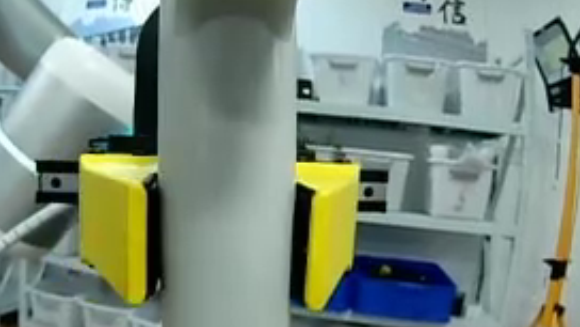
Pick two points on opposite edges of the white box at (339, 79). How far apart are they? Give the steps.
True size ≈ 25.1 cm
Edge pixels: (314, 79), (372, 79)
Apparent size = 372 − 314 = 58 px
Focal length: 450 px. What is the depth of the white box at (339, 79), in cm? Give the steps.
Depth = focal length × true size ÷ apparent size = 450 × 25.1 ÷ 58 = 194.7 cm
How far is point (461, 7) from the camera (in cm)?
210.7
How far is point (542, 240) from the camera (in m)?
1.948
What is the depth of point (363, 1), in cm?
225.7
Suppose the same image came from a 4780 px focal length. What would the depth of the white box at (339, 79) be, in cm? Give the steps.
Depth = focal length × true size ÷ apparent size = 4780 × 25.1 ÷ 58 = 2068.6 cm
